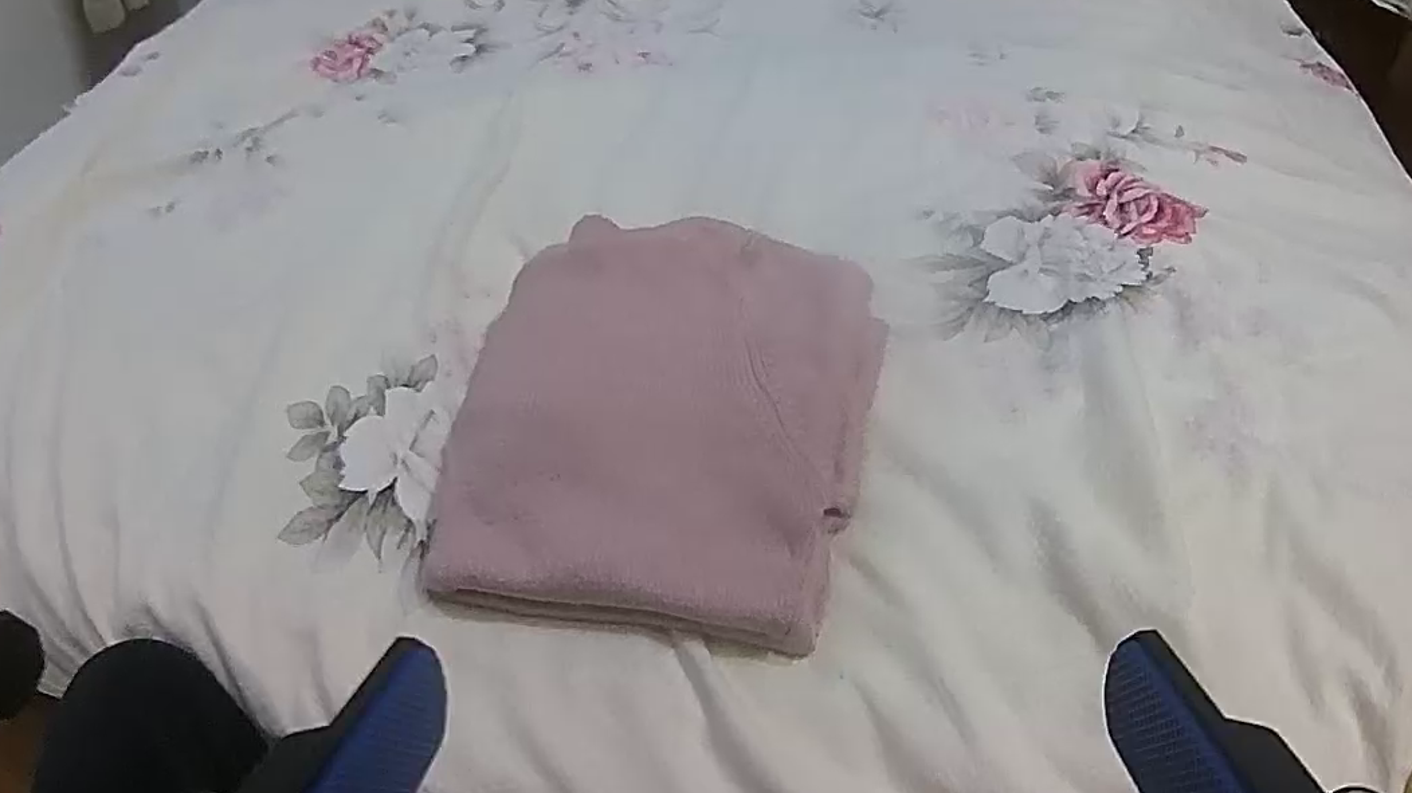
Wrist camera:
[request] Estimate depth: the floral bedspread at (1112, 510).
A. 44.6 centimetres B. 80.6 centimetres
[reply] A. 44.6 centimetres
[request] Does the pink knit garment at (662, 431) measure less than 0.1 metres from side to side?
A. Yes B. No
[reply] B. No
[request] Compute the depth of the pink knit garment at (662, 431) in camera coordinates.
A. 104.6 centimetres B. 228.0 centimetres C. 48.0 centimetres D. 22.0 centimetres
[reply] C. 48.0 centimetres
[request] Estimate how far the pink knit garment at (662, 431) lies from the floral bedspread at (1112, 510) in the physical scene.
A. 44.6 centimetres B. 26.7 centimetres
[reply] B. 26.7 centimetres
